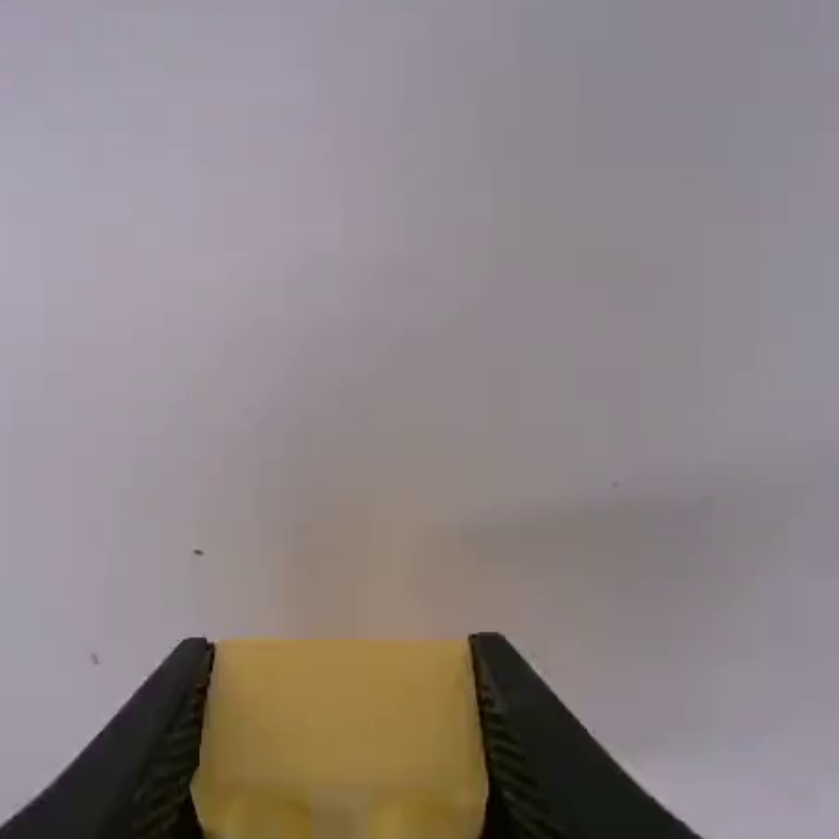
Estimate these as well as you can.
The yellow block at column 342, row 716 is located 0.014 metres from the end effector's fingertips.
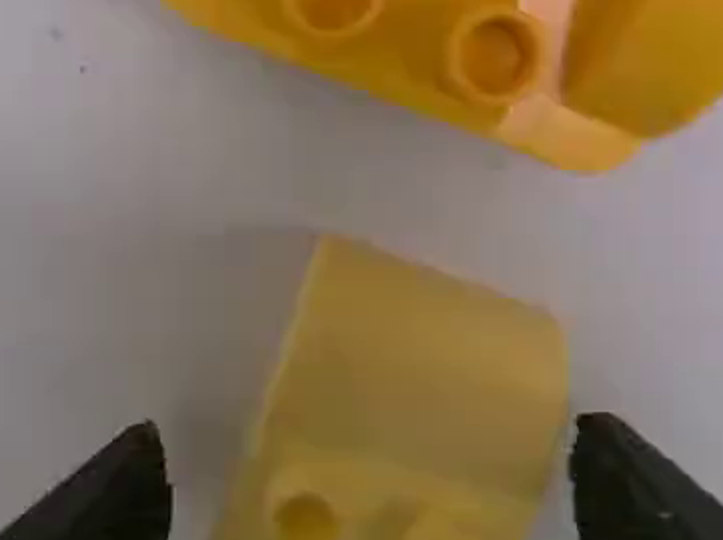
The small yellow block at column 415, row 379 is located 0.016 metres from the end effector's fingertips.
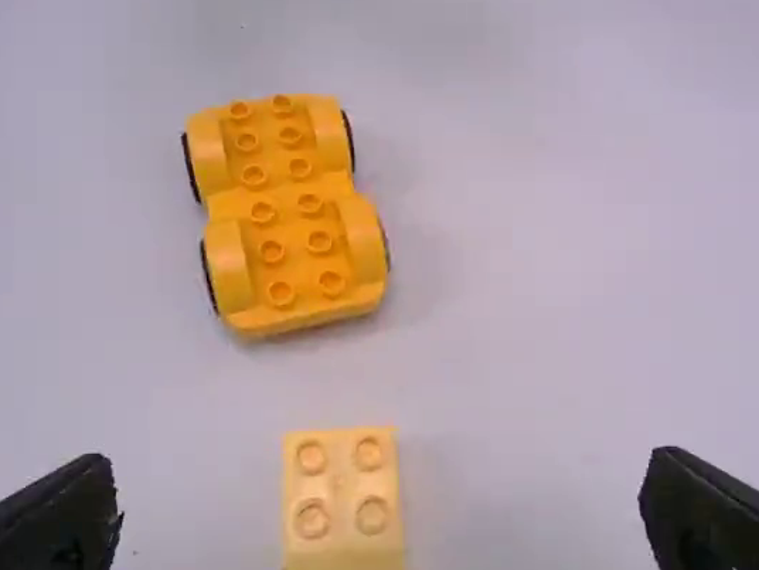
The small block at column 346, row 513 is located 0.057 metres from the end effector's fingertips.
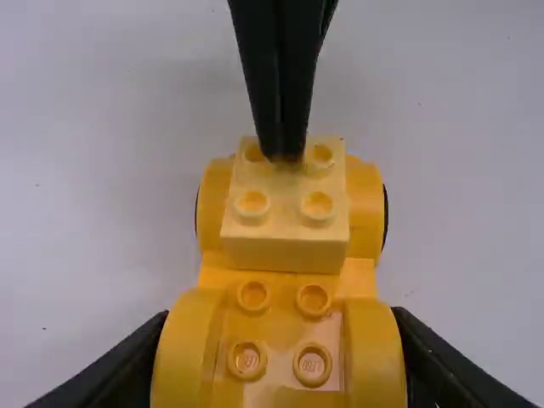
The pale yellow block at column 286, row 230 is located 0.030 metres from the end effector's fingertips.
